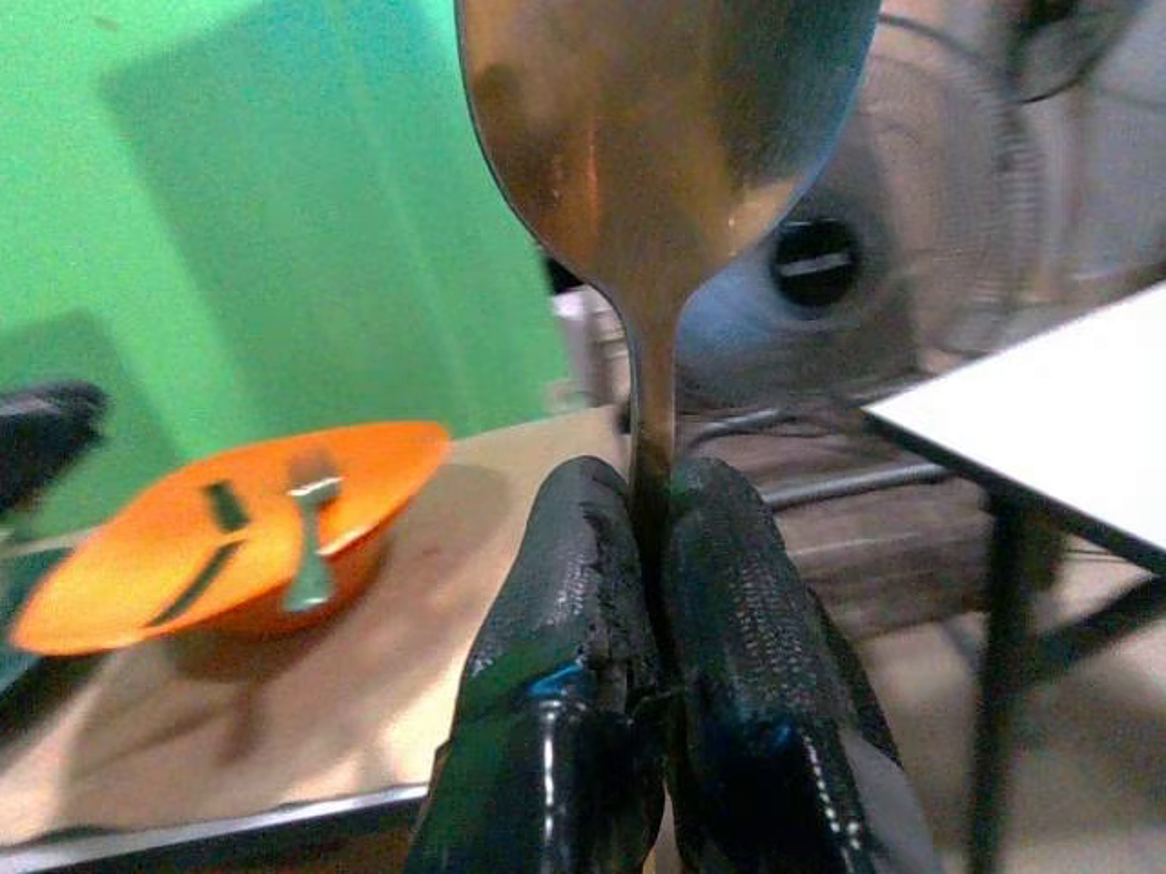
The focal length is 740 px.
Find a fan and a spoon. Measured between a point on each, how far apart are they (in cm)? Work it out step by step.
Fan: pixel (857, 314), depth ≈ 77.3 cm
Spoon: pixel (653, 132), depth ≈ 9.0 cm
Gap across the image ≈ 29.0 cm
Depth gap = 77.3 − 9.0 = 68.3 cm
Total distance = √(gap across the image² + depth gap²) = √(29.0² + 68.3²) = 74.2 cm
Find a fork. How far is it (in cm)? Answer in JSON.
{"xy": [314, 477], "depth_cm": 43.9}
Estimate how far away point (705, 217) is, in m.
0.096
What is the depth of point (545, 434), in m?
0.572
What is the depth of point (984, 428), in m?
0.442
